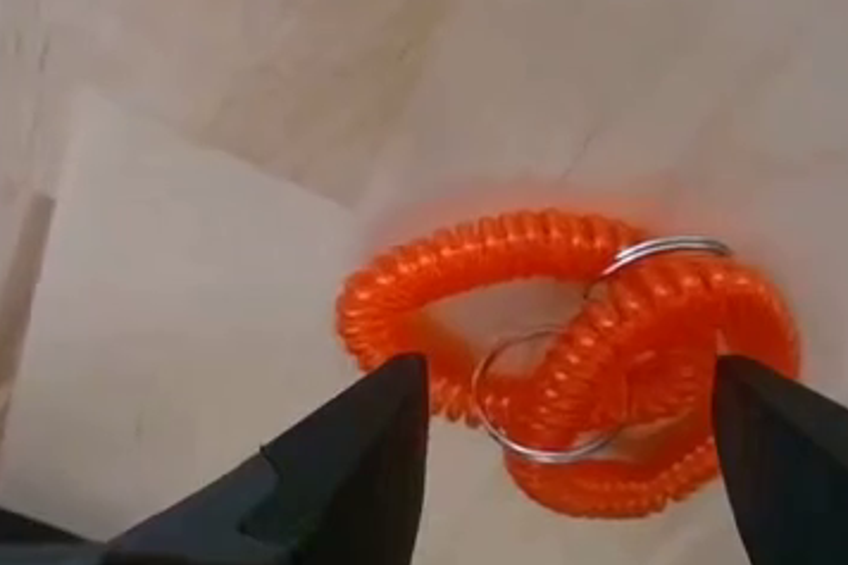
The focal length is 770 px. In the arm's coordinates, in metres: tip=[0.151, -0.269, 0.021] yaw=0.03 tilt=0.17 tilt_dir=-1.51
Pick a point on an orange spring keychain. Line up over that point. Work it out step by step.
Orange spring keychain: pixel (599, 423)
Where the gripper would land: (576, 330)
Gap right in the image ≈ 0.004 m
Gap up in the image ≈ -0.019 m
Image right, in the arm's axes = (cos(yaw), sin(yaw)) = (cos(0.03), sin(0.03)) = (1.000, 0.030)
Image up, in the arm's axes = (-sin(yaw), cos(yaw)) = (-0.030, 1.000)
Move = gap right × image right + gap up × image up = 0.004 × (1.000, 0.030) + (-0.019) × (-0.030, 1.000) = (0.005, -0.019) m
Target = tip + move = (0.151, -0.269) + (0.005, -0.019) = (0.156, -0.288) m
Length of the move = √(0.005² + (-0.019)²) = 0.01965 m
Lined up already (within 0.02 m)? 0.01965 < 0.02, so yes
